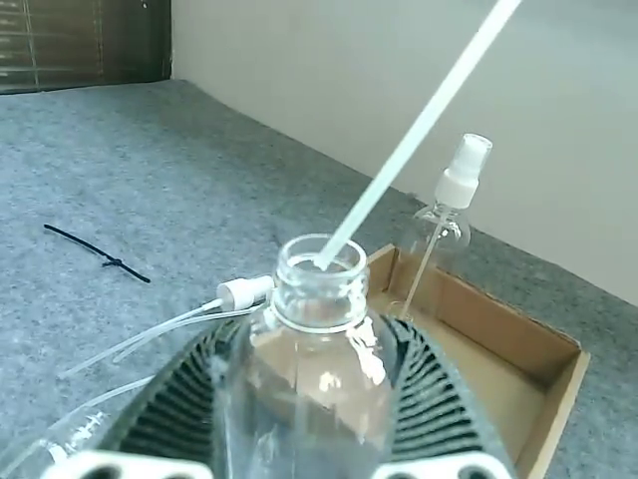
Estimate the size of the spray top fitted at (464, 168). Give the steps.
Physical size ≈ 4.4 cm
Opposite edges: (448, 206), (479, 135)
Size in the image = √((479 - 448)² + (206 - 135)²) = 77 px
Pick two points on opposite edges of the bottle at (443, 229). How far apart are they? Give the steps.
Physical size ≈ 3.8 cm
Opposite edges: (414, 215), (468, 241)
Size in the image = √((468 - 414)² + (241 - 215)²) = 60 px
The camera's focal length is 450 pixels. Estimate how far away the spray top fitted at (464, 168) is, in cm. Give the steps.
Distance from the camera = focal length × physical size / size in the image = 450 × 4.4 / 77 = 25.7 cm
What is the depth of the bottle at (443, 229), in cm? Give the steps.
Distance from the camera = focal length × physical size / size in the image = 450 × 3.8 / 60 = 28.5 cm
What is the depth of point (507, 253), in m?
0.448
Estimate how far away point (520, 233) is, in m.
0.455
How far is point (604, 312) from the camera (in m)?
0.393
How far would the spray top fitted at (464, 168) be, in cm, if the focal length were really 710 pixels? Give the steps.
Distance from the camera = focal length × physical size / size in the image = 710 × 4.4 / 77 = 40.6 cm
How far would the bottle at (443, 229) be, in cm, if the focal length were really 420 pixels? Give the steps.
Distance from the camera = focal length × physical size / size in the image = 420 × 3.8 / 60 = 26.6 cm
